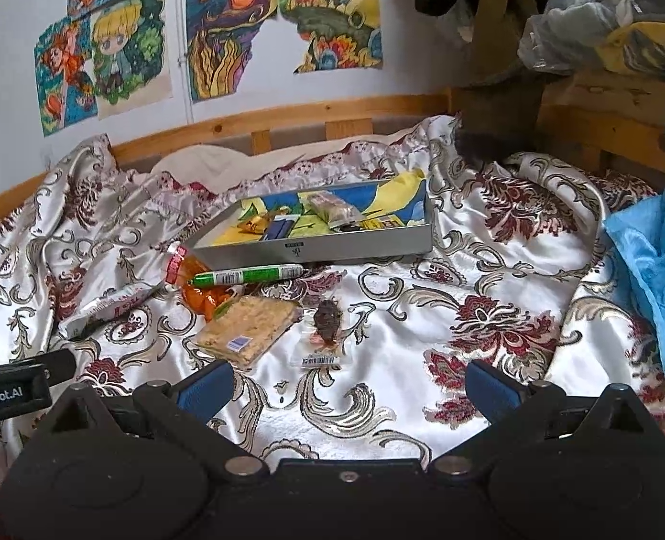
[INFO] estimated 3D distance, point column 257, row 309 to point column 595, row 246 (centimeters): 36.8
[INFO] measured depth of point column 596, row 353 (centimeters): 19.7
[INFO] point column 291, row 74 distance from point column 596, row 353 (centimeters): 90.7
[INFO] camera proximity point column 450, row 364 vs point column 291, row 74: point column 450, row 364
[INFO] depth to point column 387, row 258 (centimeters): 44.3
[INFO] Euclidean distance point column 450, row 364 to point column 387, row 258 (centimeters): 20.4
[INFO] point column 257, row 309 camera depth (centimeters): 37.5
